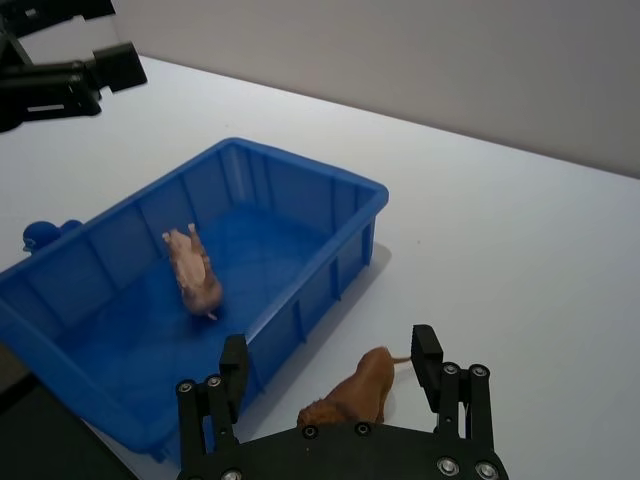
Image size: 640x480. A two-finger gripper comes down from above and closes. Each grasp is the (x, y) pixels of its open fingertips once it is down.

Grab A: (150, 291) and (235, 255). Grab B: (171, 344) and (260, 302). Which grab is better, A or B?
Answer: A

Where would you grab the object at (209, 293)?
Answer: [[162, 283], [223, 261]]

